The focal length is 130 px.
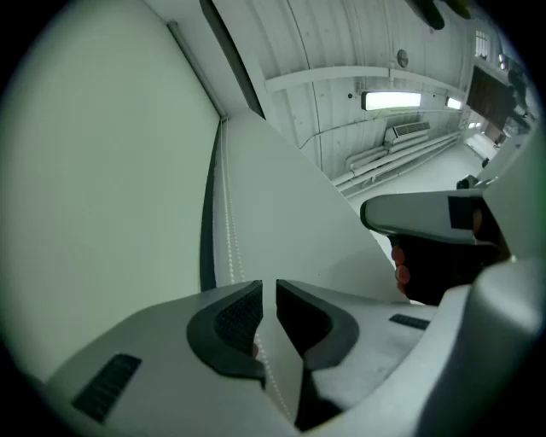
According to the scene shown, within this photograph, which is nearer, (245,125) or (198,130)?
(198,130)

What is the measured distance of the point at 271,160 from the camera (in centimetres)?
29.2

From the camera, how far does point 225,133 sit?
530mm

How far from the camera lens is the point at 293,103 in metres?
1.01

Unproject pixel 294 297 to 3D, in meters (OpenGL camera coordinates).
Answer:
(0.015, -0.054, -0.080)

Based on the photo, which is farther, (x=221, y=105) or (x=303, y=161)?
(x=221, y=105)

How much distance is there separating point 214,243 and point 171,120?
0.27 metres

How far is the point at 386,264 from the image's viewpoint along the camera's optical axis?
0.397ft

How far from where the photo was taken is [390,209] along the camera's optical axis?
0.08 meters

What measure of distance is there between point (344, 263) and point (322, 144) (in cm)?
175.5

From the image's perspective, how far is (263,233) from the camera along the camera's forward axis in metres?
0.20

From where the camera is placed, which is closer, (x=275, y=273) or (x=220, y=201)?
(x=275, y=273)

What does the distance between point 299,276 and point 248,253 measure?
0.08m

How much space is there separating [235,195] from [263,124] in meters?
0.38

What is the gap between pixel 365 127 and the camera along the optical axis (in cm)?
135.2

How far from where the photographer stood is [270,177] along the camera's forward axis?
259 mm

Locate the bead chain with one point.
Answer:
[227,212]

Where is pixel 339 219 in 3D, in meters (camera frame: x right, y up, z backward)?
(0.095, -0.002, -0.169)
